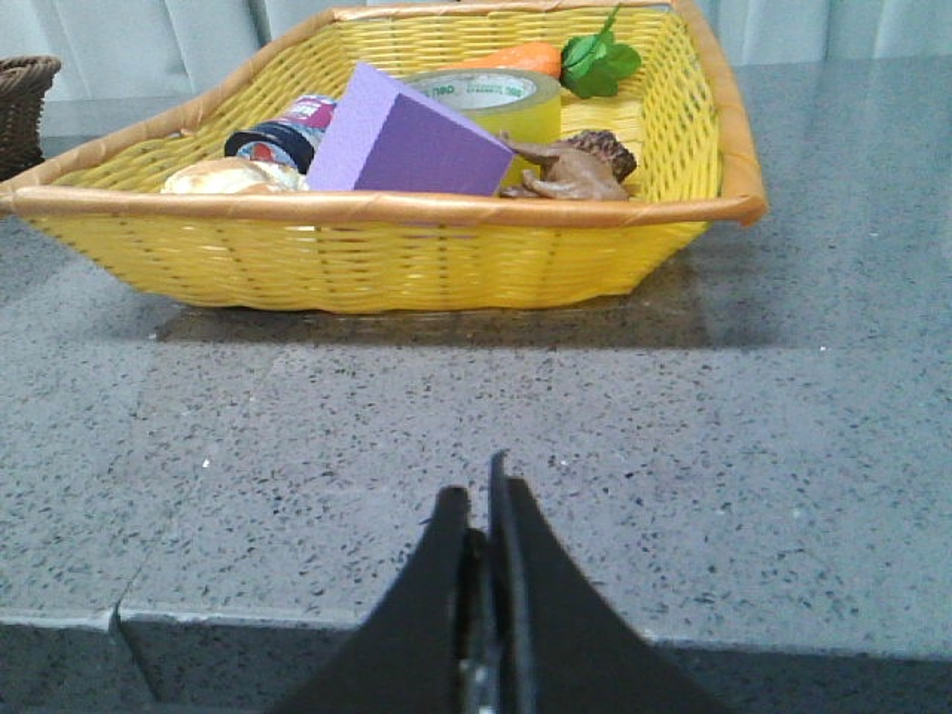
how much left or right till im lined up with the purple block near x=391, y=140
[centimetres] left: 3.6 centimetres
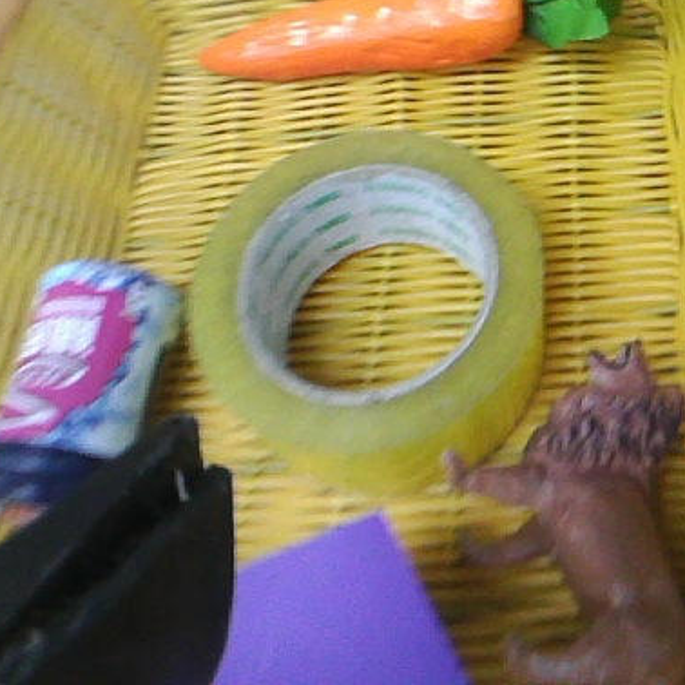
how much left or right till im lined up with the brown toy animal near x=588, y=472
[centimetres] right: 3.1 centimetres
